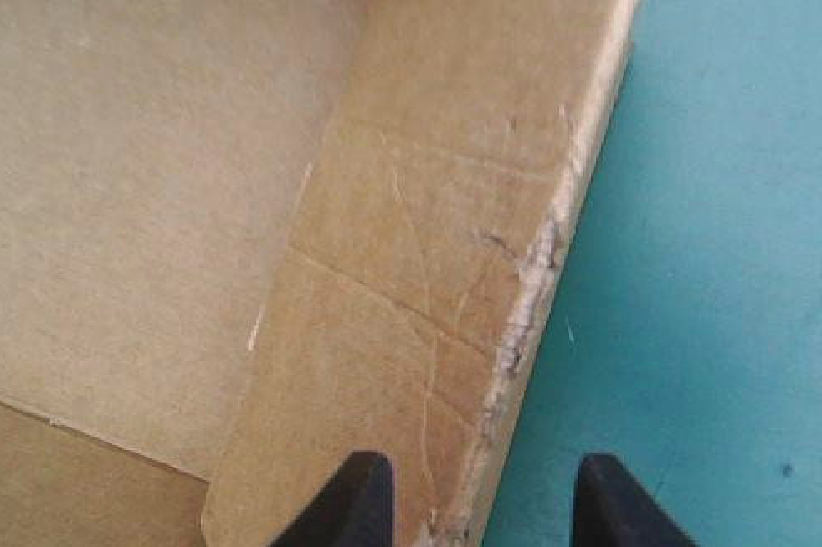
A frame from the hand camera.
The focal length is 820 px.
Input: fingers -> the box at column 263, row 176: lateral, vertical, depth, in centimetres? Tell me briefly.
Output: Looks like 7.2 centimeters to the left, 1.2 centimeters up and 17.4 centimeters forward.
